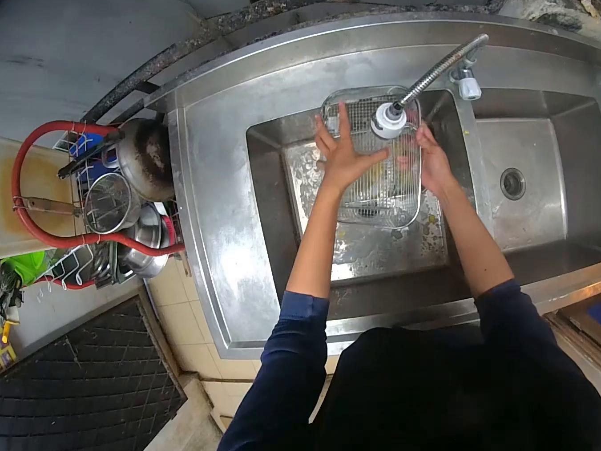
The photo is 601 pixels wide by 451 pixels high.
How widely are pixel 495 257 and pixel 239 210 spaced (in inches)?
21.70

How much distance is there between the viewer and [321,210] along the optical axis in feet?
1.386

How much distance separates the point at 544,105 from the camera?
64.3cm

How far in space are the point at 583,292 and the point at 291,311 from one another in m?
0.785

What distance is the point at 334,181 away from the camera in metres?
0.428

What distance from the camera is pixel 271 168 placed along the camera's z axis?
889 mm

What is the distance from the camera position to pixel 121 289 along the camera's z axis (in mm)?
1425

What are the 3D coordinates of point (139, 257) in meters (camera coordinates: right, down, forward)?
(-0.513, 0.088, 0.756)

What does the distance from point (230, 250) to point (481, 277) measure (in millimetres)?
557

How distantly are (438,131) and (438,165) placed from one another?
454mm

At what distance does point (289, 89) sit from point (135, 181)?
44.8 cm

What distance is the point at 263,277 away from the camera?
654 millimetres

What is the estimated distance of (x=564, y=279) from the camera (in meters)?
0.453

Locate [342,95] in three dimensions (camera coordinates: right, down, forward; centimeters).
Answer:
(7.5, -25.6, 48.8)

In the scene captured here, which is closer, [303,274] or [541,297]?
[303,274]

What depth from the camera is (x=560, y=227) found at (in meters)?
0.671

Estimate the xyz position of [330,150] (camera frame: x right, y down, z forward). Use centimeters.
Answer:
(5.1, -13.3, 46.9)

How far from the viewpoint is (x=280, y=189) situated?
0.893m

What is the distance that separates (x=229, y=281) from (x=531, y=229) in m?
1.007
